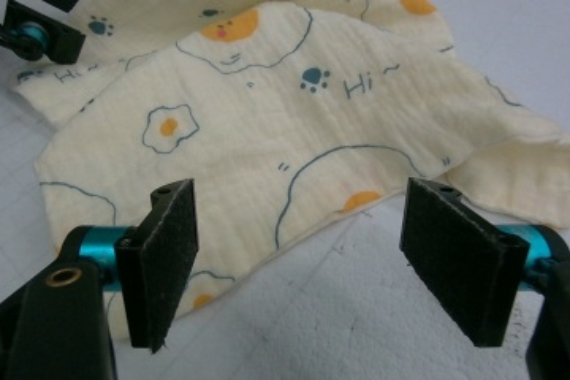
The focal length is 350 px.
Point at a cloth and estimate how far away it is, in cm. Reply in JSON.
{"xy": [298, 106], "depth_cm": 17.6}
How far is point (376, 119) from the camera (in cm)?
16.8
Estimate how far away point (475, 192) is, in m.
0.164
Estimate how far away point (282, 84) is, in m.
0.179
